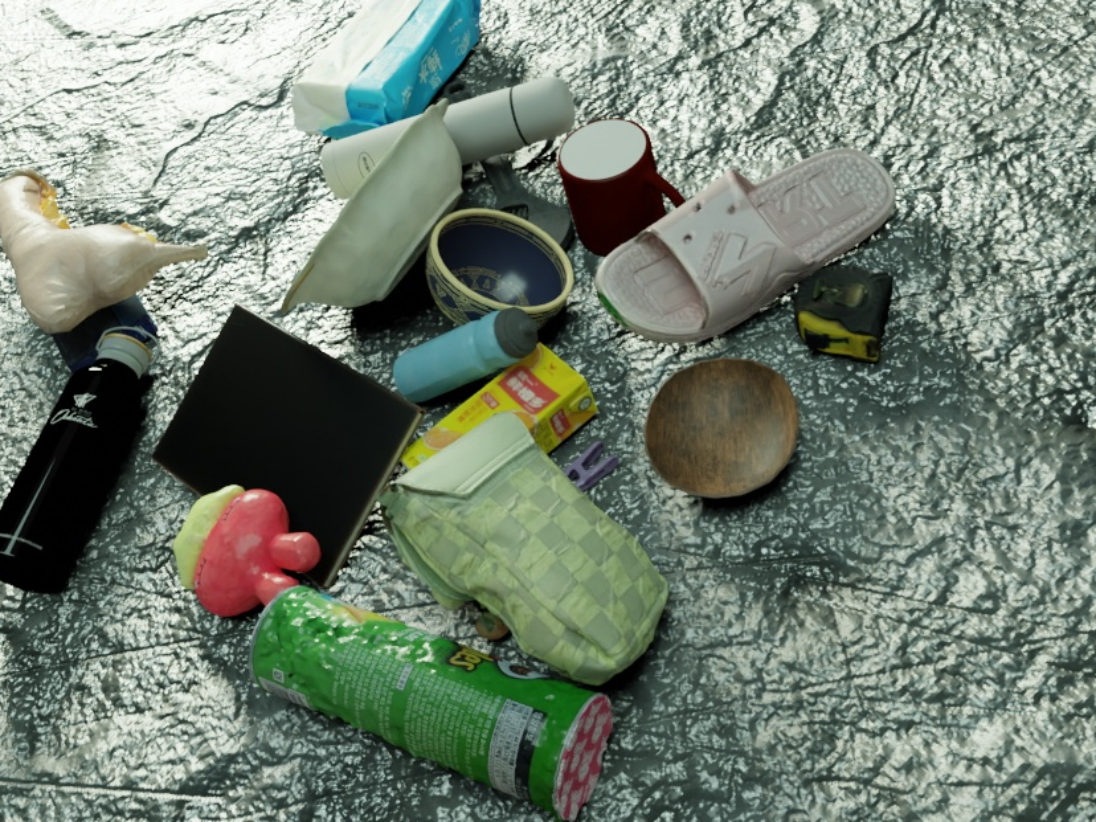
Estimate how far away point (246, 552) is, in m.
0.823
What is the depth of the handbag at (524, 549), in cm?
75.4
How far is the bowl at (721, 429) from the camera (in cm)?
81.6
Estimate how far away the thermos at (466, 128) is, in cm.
105.2
